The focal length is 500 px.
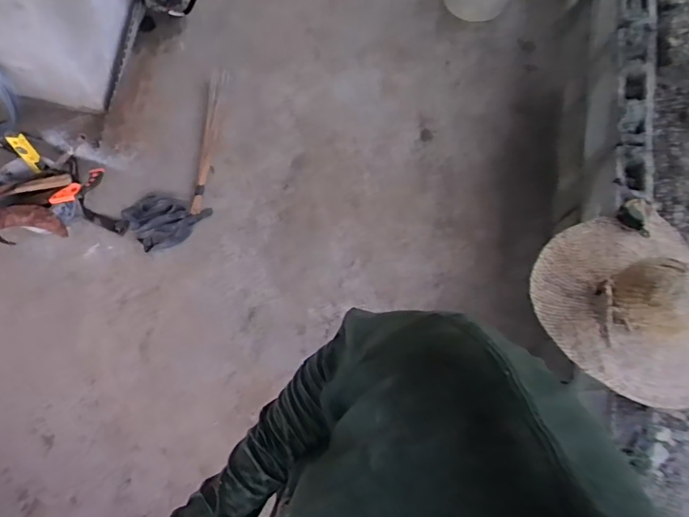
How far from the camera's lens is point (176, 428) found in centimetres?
158.0

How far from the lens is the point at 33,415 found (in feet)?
5.042

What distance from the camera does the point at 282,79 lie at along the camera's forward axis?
1.941 meters

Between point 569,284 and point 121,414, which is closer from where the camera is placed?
point 569,284

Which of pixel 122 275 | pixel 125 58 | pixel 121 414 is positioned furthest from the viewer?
pixel 125 58

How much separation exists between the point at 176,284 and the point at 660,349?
1.450 metres

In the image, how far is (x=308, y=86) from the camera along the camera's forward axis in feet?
6.325

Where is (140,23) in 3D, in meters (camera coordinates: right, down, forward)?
(-0.826, -0.951, 1.939)

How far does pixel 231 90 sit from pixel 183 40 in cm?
28.9

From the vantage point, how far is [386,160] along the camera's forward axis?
1.802 metres

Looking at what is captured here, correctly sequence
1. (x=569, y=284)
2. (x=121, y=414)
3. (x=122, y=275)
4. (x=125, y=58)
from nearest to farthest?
(x=569, y=284) → (x=121, y=414) → (x=122, y=275) → (x=125, y=58)

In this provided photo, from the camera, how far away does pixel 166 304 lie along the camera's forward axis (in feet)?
5.583

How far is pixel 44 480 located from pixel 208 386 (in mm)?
602

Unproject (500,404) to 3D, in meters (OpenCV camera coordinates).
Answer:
(0.070, 0.066, 0.233)

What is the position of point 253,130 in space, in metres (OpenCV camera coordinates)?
(-0.384, -0.539, 2.056)

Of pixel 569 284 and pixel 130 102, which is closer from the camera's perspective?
pixel 569 284

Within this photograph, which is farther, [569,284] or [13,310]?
[13,310]

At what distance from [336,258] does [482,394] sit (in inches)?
62.03

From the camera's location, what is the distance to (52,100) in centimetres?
177.6

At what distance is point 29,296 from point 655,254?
1912mm

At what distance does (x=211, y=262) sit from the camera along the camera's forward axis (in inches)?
69.28

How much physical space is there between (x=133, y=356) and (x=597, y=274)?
4.696 ft

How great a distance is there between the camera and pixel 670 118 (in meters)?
2.008
